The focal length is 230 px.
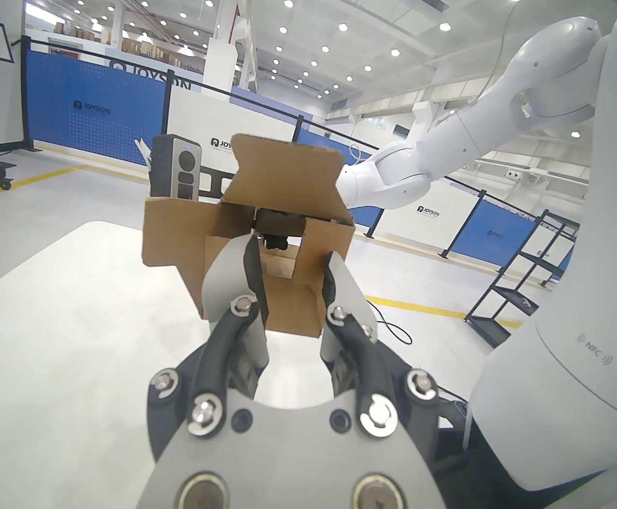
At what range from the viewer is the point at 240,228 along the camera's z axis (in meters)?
0.155

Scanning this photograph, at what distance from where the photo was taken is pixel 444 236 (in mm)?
3638

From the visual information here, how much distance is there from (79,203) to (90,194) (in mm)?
240

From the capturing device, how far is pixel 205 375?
0.213 ft

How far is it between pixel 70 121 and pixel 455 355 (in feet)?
14.045

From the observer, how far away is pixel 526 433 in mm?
267

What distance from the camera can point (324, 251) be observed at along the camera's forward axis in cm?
13.3

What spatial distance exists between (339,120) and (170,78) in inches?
192.07

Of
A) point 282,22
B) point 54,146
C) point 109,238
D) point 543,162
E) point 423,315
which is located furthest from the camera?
point 282,22

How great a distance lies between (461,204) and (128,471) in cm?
428.4

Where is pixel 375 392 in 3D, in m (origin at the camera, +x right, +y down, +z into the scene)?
(0.022, 0.036, 0.061)

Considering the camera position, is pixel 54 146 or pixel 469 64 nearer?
pixel 54 146

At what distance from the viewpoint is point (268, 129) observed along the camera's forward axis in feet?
8.634

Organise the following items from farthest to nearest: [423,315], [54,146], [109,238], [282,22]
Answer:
[282,22]
[54,146]
[423,315]
[109,238]

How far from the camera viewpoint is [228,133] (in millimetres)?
2602

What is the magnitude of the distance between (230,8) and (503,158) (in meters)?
5.856

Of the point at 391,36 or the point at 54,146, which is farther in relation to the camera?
the point at 391,36

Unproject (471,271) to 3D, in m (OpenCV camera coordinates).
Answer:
(2.693, 0.195, 3.423)

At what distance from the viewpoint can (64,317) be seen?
0.993ft

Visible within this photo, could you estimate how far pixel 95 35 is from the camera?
3.295 meters

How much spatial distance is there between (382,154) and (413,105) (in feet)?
20.751

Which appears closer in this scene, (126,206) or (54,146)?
(126,206)

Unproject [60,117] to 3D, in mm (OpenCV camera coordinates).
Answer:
(-2573, -1548, 2288)
